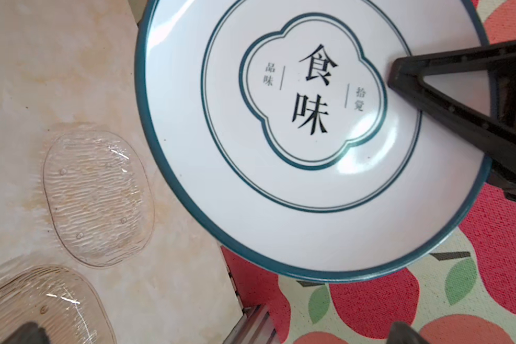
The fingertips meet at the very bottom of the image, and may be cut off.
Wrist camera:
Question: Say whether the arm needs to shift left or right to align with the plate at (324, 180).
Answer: right

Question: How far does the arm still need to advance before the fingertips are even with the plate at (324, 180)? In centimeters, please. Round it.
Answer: 8 centimeters

